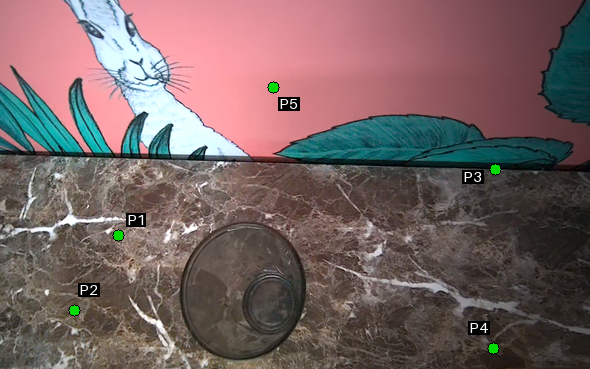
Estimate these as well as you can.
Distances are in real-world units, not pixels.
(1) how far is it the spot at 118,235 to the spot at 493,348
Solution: 428 mm
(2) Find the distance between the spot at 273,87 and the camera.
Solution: 301 mm
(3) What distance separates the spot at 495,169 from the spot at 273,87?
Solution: 270 mm
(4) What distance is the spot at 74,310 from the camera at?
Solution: 321 mm
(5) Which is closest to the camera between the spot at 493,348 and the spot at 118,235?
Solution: the spot at 493,348
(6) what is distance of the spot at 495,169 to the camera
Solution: 357 mm
